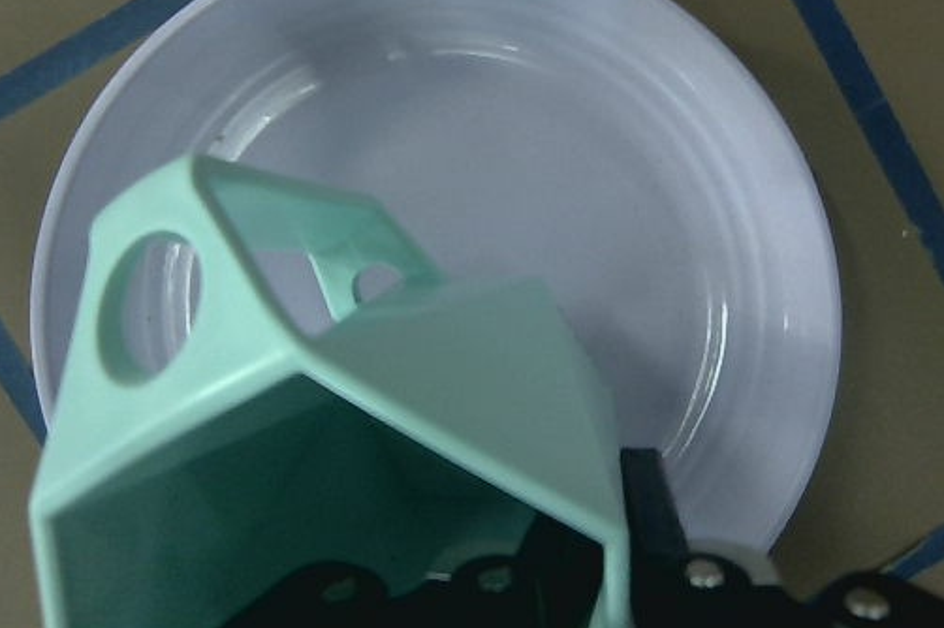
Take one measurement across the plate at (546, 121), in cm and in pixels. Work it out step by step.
True size ~ 19.2 cm
Edge pixels: (77, 135), (836, 280)
Size in the image = sqrt((836 - 77)**2 + (280 - 135)**2) = 773 px
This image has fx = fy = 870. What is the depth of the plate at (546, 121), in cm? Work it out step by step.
Distance from the camera = focal length * true size / size in the image = 870 * 19.2 / 773 = 21.6 cm
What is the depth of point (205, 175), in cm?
16.5
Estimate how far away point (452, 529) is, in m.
0.210
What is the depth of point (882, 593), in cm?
10.5
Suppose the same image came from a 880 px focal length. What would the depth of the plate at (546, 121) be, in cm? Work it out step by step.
Distance from the camera = focal length * true size / size in the image = 880 * 19.2 / 773 = 21.9 cm
